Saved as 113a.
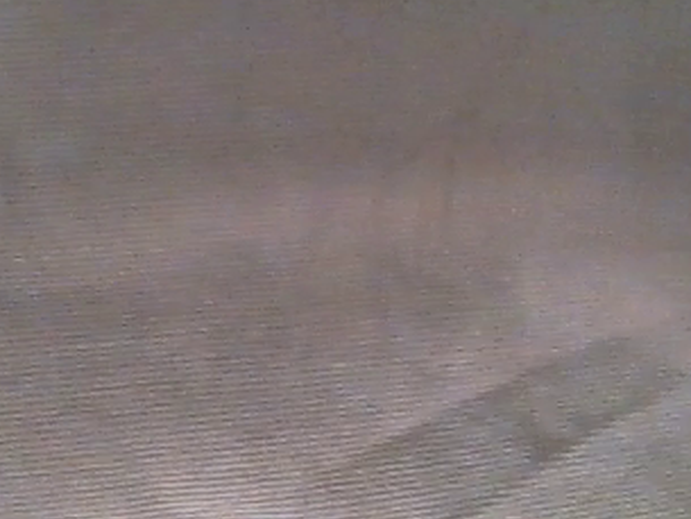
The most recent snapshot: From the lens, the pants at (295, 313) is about 12.7 centimetres away.
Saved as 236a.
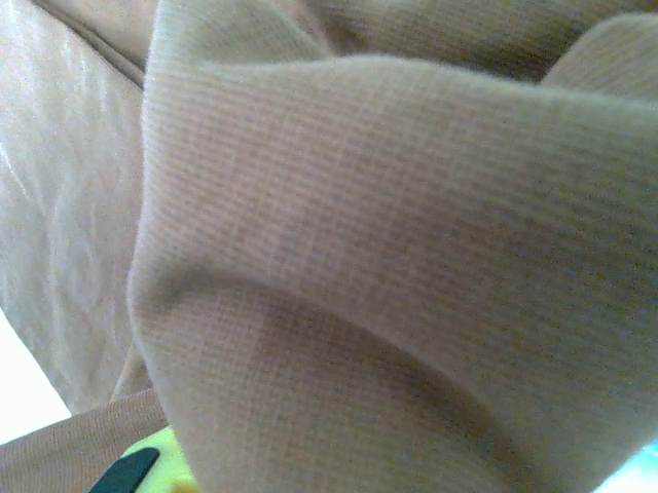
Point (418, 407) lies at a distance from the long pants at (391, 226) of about 2.9 centimetres.
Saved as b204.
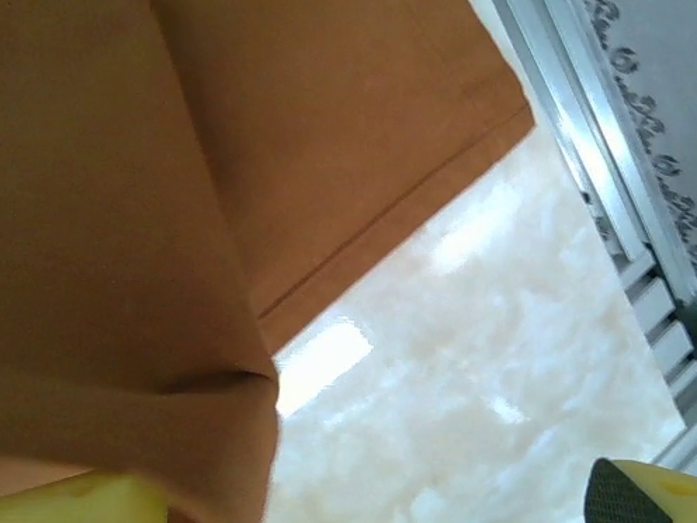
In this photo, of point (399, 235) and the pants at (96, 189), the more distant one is point (399, 235).
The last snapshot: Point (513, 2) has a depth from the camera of 22.0 centimetres.
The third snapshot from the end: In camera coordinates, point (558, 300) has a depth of 12.9 centimetres.
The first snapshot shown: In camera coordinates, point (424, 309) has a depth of 12.8 centimetres.
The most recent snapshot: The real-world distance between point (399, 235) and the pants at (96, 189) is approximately 9.7 centimetres.
